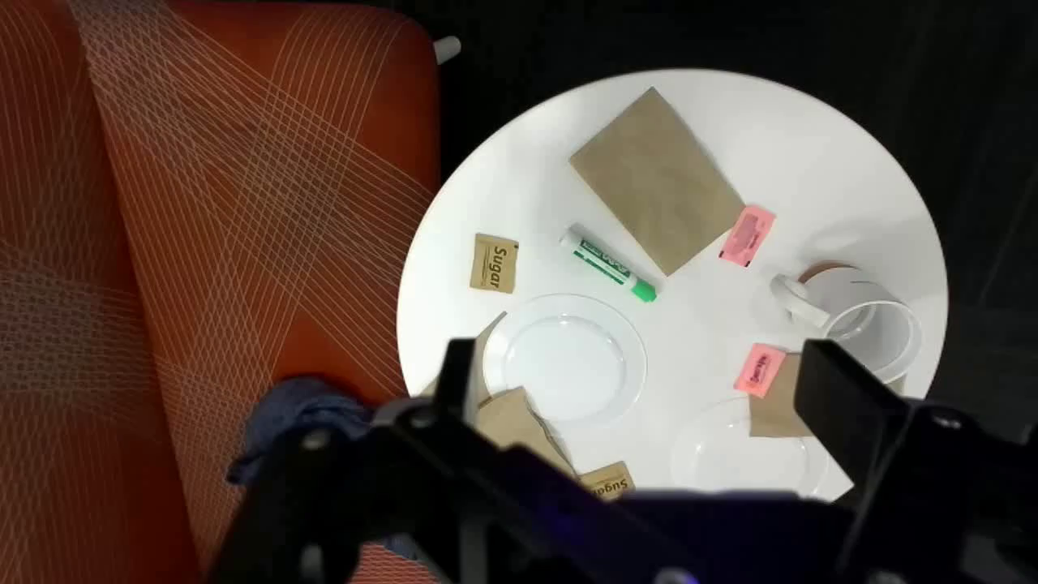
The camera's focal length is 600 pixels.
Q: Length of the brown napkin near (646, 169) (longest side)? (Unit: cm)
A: 16.2 cm
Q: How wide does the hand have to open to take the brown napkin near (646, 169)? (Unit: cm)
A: 10.5 cm
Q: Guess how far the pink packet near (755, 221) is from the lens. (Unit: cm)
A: 61.1 cm
